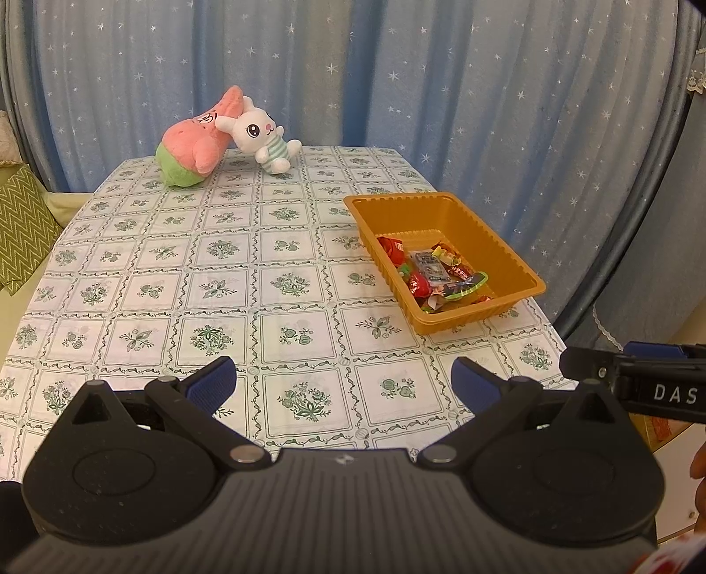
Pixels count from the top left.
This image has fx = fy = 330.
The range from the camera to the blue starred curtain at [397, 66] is 0.758 metres.
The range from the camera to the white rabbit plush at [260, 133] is 0.609 metres.
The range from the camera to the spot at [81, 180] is 1.002 metres.
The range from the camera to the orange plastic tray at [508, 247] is 0.443 metres.
